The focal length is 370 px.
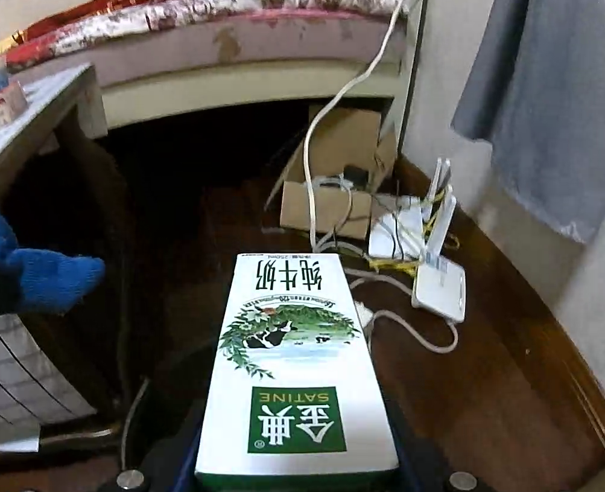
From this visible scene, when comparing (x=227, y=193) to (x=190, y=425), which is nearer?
(x=190, y=425)

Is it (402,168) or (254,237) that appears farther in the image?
(402,168)

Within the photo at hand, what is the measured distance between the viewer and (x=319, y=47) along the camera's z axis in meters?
0.761

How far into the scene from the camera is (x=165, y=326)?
63.1 cm

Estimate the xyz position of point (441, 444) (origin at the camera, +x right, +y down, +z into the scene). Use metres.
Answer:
(0.216, 0.292, 0.476)

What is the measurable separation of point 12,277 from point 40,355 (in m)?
0.198

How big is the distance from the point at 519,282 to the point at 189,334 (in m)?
0.654

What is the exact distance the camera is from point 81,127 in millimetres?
592

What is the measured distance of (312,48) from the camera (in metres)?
0.757

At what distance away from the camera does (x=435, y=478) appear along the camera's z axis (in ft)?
0.223

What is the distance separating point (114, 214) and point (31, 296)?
2.164ft

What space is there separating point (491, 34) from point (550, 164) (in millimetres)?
215

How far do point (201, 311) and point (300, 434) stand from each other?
611 millimetres

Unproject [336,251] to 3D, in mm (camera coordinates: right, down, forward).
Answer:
(73, 11, 798)

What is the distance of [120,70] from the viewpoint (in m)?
0.638

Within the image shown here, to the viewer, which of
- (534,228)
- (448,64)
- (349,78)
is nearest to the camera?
(534,228)

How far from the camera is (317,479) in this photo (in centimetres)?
7.6

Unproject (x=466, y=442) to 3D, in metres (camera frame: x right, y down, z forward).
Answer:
(0.261, 0.294, 0.476)

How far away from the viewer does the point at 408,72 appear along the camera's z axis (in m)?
0.865

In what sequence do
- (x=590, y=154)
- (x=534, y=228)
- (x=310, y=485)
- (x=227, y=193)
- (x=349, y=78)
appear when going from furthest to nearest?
(x=227, y=193), (x=349, y=78), (x=534, y=228), (x=590, y=154), (x=310, y=485)

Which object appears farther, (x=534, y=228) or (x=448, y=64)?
(x=448, y=64)

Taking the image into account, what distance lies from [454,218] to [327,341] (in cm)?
81.8

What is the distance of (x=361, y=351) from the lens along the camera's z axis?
11.7 cm
